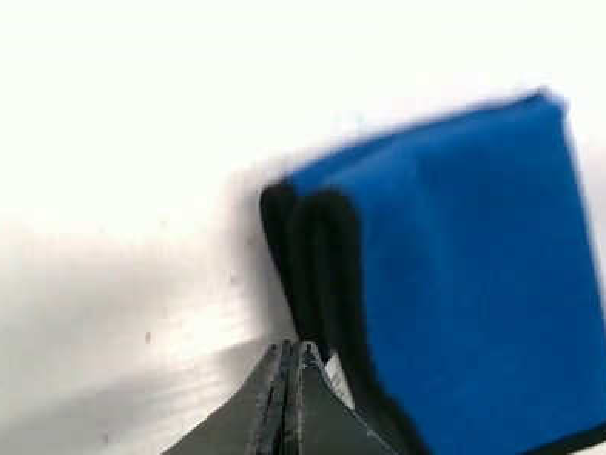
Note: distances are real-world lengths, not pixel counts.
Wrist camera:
> Please compute the straight-line distance between the spot at (94, 406) and the spot at (105, 40). Roughly is fine.
12 cm
> camera to the spot at (301, 264) distance pls
Roughly is fine.
20 cm
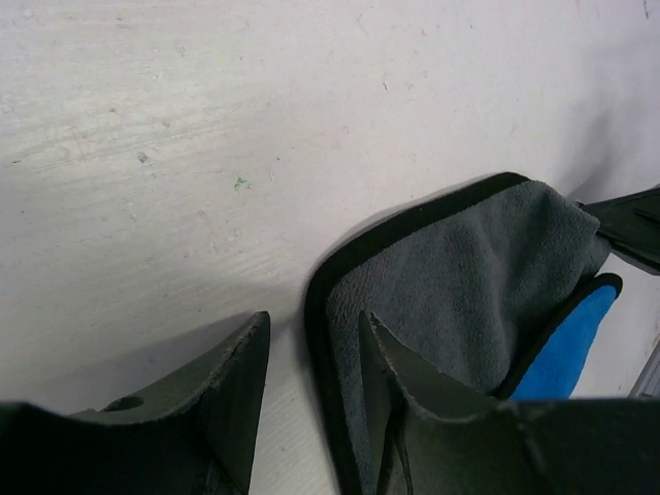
> Please compute the straight-line distance between the spot at (278, 160) and the spot at (40, 143). Roughly is fine.
7 cm
> camera to the spot at (151, 305) distance pls
Roughly is fine.
13 cm
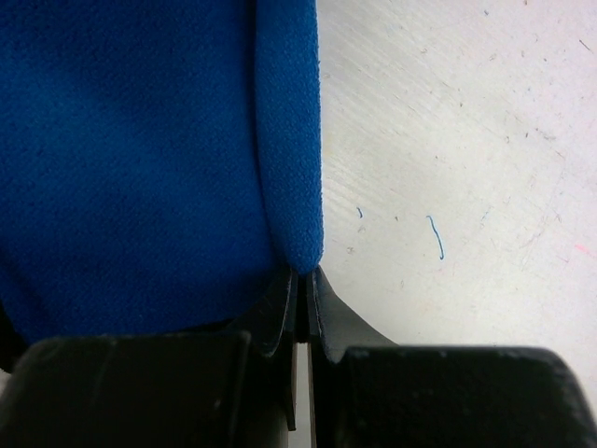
> Please compute the straight-line distance between the spot at (451, 332) and the spot at (442, 280). Roughly is fine.
3 cm
> camera to the spot at (27, 107) distance pls
Roughly is fine.
12 cm
